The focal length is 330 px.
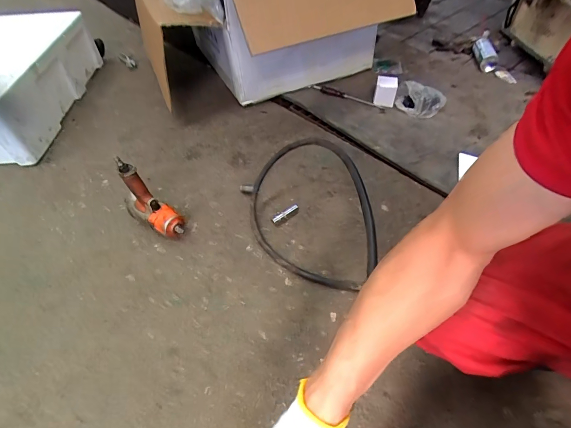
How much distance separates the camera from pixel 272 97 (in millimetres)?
1209

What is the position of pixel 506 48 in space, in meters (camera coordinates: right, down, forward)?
(0.925, -0.693, 1.364)

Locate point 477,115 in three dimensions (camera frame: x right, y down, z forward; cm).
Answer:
(63.6, -32.5, 107.9)

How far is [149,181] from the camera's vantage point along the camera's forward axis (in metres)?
0.974

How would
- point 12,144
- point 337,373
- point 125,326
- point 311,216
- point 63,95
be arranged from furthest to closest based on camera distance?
1. point 63,95
2. point 12,144
3. point 311,216
4. point 125,326
5. point 337,373

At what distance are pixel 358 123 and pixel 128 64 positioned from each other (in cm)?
102.1

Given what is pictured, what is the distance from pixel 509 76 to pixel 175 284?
1417 millimetres

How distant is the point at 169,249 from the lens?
81.9cm

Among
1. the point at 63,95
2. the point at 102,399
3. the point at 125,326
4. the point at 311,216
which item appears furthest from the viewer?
the point at 63,95

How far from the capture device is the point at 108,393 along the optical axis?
61.3cm

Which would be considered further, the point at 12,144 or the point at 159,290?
the point at 12,144

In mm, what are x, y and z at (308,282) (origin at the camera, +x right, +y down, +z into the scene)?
(51, 154, 738)

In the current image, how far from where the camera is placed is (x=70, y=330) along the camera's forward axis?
701mm

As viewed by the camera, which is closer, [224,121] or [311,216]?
[311,216]

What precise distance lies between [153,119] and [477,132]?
1107 mm

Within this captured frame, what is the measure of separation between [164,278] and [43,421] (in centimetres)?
32.4

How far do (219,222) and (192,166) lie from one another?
0.257 meters

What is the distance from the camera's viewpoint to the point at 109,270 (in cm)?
79.0

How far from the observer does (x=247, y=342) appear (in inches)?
26.26

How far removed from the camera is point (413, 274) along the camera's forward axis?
0.342 meters

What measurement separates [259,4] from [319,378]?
593mm

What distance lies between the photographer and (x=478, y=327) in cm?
38.7

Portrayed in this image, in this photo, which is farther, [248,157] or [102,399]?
[248,157]
